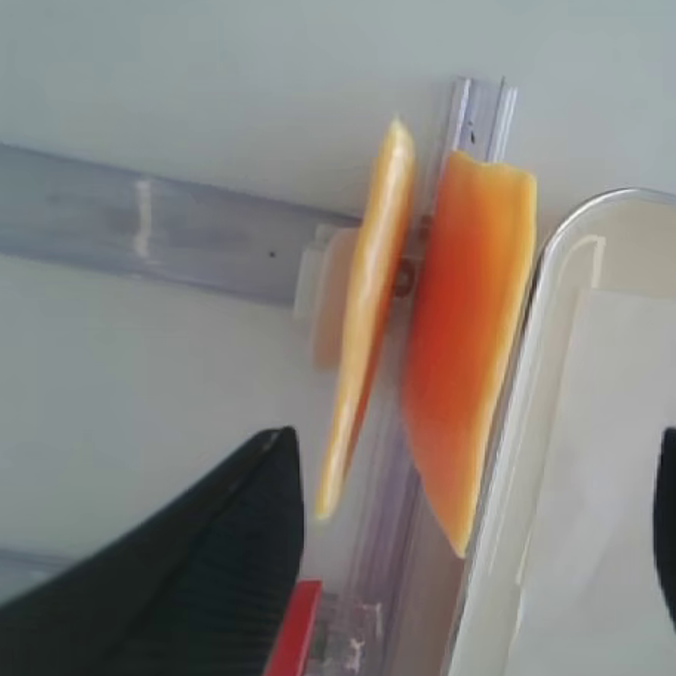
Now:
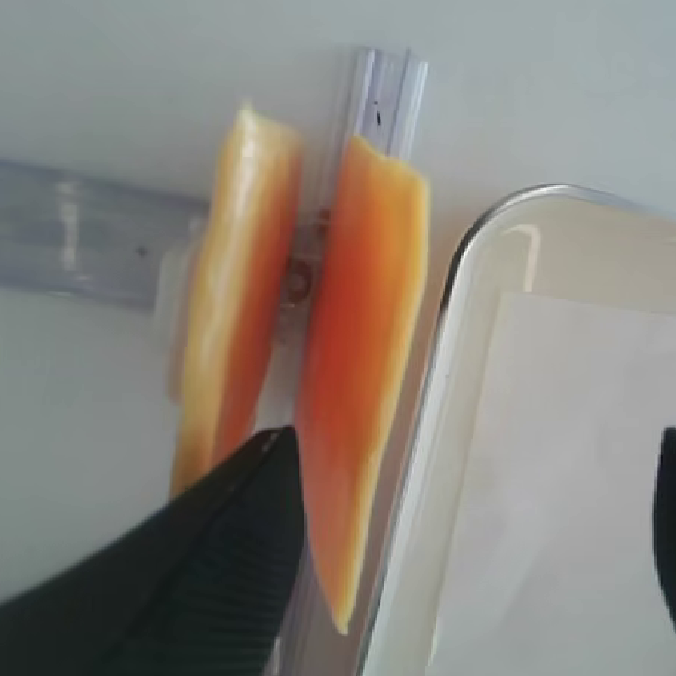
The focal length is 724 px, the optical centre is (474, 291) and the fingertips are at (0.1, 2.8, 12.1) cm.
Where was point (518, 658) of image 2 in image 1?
[595, 634]
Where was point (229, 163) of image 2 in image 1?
[383, 162]
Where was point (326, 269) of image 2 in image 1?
[429, 265]
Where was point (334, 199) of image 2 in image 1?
[435, 206]
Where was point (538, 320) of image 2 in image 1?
[613, 315]
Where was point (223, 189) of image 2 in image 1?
[378, 183]
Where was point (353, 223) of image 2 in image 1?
[456, 222]
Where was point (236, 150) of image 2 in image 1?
[389, 151]
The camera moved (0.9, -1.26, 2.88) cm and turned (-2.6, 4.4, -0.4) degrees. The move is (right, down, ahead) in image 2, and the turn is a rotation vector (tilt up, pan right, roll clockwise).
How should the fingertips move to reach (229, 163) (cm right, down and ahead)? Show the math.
Match in image 1: (383, 162)
Lens distortion: small
Corrected for the turn = (383, 162) rotated by (2.6, -4.4, 0.4) degrees = (326, 125)
Parallax in x = 326 - 229 = 97 px
Pixels from centre = 326 - 474 = -148 px
Depth = (focal length * move right - pixels from centre * move ahead) / parallax = (724 * 0.9 - (-148) * 2.88) / 97 = (651.6 - (-426.24)) / 97 = 1077.84 / 97 = 11.1 cm
Right of the camera = (x - centre x) * depth / focal length = (229 - 474) * 11.1 / 724 = -3.8 cm
Down from the camera = (y - centre y) * depth / focal length = (163 - 291) * 11.1 / 724 = -2.0 cm
From the fingertips = (right, down, depth) - fingertips = (-3.8, -2.0, 11.1) - (0.1, 2.8, 12.1) = (-3.9, -4.8, -1.0) cm
Would closing now pinch that exact spot? no
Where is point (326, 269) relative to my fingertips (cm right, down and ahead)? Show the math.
Match in image 1: (429, 265)
Lens distortion: small
Corrected for the turn = (429, 265) rotated by (2.6, -4.4, 0.4) degrees = (373, 231)
Parallax in x = 373 - 326 = 47 px
Pixels from centre = 373 - 474 = -101 px
Depth = (focal length * move right - pixels from centre * move ahead) / parallax = (724 * 0.9 - (-101) * 2.88) / 47 = (651.6 - (-290.88)) / 47 = 942.48 / 47 = 20.1 cm
Right of the camera = (x - centre x) * depth / focal length = (326 - 474) * 20.1 / 724 = -4.1 cm
Down from the camera = (y - centre y) * depth / focal length = (269 - 291) * 20.1 / 724 = -0.6 cm
From the fingertips = (right, down, depth) - fingertips = (-4.1, -0.6, 20.1) - (0.1, 2.8, 12.1) = (-4.2, -3.4, 8.0) cm
Would closing now pinch that exact spot? no
